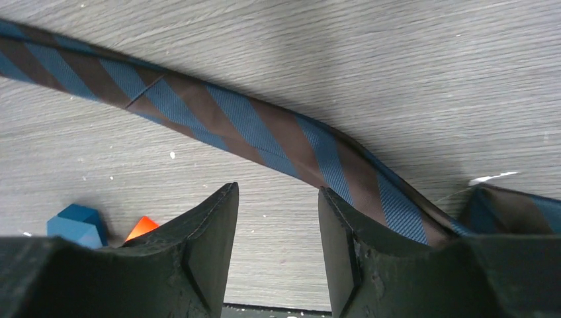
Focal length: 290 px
**Question:** Is it more than 20 inches from the camera to the point at 155,177?
[a] No
[b] Yes
**Answer:** a

**Question:** What is the depth value of the point at 307,190?
[a] 14.7 inches
[b] 8.9 inches
[c] 3.3 inches
[d] 5.4 inches
**Answer:** b

**Question:** Kindly provide the distance between the point at 90,158 and the point at 389,72.
[a] 10.5 inches
[b] 21.3 inches
**Answer:** a

